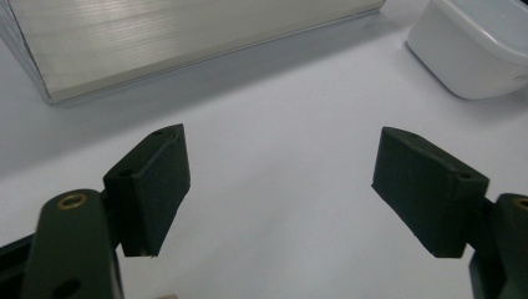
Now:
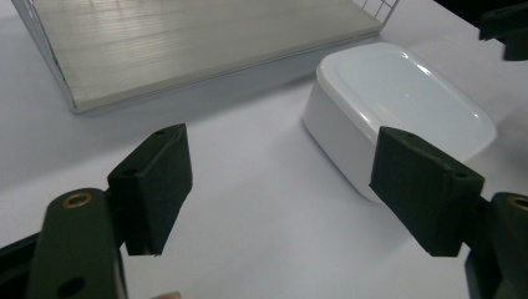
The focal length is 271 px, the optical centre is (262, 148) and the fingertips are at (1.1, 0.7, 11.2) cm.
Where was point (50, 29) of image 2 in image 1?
[20, 12]
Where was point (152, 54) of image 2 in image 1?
[134, 37]
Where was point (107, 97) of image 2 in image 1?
[85, 85]
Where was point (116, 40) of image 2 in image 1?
[94, 23]
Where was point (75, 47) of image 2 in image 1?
[47, 32]
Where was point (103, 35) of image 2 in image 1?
[80, 18]
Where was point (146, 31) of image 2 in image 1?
[129, 13]
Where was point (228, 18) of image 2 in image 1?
out of view
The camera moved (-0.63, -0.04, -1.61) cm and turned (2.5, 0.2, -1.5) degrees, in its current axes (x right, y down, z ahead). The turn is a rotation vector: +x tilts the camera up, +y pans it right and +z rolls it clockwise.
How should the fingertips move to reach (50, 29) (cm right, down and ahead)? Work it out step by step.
Match in image 1: (20, 12)
Lens distortion: small
With the camera's turn undone = (20, 12) rotated by (-2.5, -0.2, 1.5) degrees = (27, 20)
Disparity in x = 27 - 50 = -23 px
Pixels from centre = 27 - 262 = -235 px
Depth = (focal length · move right - pixels from centre · move ahead) / disparity = (271 · (-0.63) - (-235) · (-1.61)) / (-23) = (-170.73 - 378.35) / (-23) = -549.08 / (-23) = 23.9 cm
Right of the camera ≈ -19.0 cm
Down from the camera ≈ -10.7 cm
Offset = (right, down, depth) - fingertips = (-19.0, -10.7, 23.9) - (1.1, 0.7, 11.2) = (-20.1, -11.4, 12.7) cm
Is that point where the fingertips would close? no
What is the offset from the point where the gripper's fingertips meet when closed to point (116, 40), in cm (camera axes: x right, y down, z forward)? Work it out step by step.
Match in image 1: (94, 23)
Lens distortion: small
With the camera's turn undone = (94, 23) rotated by (-2.5, -0.2, 1.5) degrees = (99, 33)
Disparity in x = 99 - 116 = -17 px
Pixels from centre = 99 - 262 = -163 px
Depth = (focal length · move right - pixels from centre · move ahead) / disparity = (271 · (-0.63) - (-163) · (-1.61)) / (-17) = (-170.73 - 262.43) / (-17) = -433.16 / (-17) = 25.5 cm
Right of the camera ≈ -13.9 cm
Down from the camera ≈ -10.3 cm
Offset = (right, down, depth) - fingertips = (-13.9, -10.3, 25.5) - (1.1, 0.7, 11.2) = (-15.0, -11.0, 14.3) cm
Is that point where the fingertips would close? no
